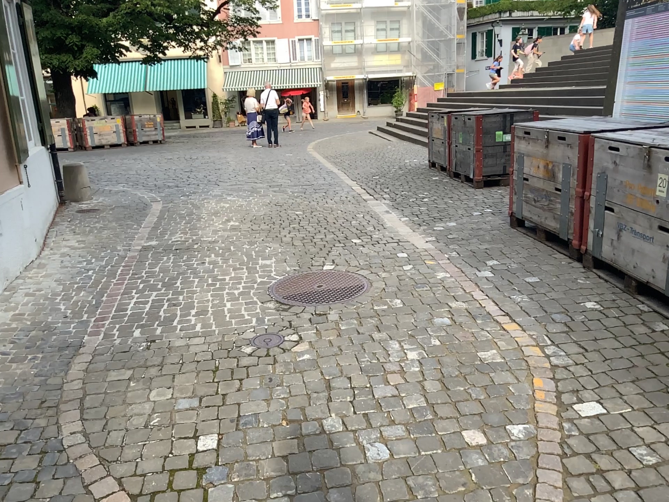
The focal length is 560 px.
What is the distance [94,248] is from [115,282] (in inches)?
39.0

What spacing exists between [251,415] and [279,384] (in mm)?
277

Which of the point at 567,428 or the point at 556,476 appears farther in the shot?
the point at 567,428

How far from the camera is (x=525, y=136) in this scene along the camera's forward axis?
4.73 m

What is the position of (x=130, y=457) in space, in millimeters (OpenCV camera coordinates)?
(-786, 818, 2205)

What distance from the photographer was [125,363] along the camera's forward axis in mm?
2939

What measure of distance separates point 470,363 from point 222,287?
1.90 m

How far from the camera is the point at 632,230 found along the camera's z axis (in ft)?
11.2

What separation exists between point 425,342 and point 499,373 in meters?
0.46

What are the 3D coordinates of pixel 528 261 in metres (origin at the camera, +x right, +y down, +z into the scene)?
(1.51, 0.08, 4.21)

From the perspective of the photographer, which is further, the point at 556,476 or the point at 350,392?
the point at 350,392

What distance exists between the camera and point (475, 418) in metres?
2.35

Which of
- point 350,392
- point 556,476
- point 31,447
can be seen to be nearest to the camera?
point 556,476

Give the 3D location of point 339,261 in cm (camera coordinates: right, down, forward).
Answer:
(9, 8, 441)

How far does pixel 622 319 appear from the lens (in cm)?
318

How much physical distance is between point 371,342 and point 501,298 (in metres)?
1.02

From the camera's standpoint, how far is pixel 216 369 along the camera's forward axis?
2.85m

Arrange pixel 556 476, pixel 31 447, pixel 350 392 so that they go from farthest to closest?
pixel 350 392, pixel 31 447, pixel 556 476

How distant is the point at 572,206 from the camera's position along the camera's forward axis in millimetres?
4156

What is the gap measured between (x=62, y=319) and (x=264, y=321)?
129 centimetres

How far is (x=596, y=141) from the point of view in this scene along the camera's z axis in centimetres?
378

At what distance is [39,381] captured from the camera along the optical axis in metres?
2.77
